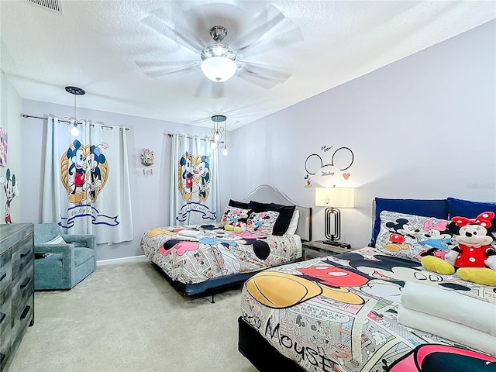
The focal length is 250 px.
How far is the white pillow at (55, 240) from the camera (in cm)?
334.8
